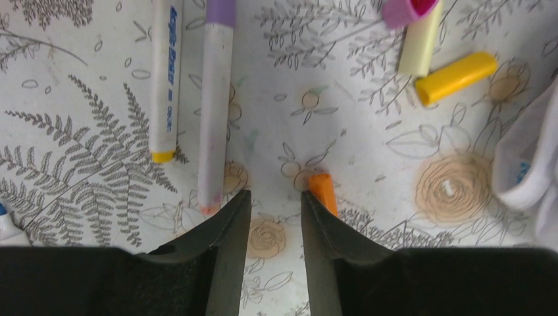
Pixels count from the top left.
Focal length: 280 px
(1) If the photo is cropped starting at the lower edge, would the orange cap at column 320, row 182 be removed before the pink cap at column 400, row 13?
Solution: yes
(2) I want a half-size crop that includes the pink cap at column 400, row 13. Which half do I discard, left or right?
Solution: left
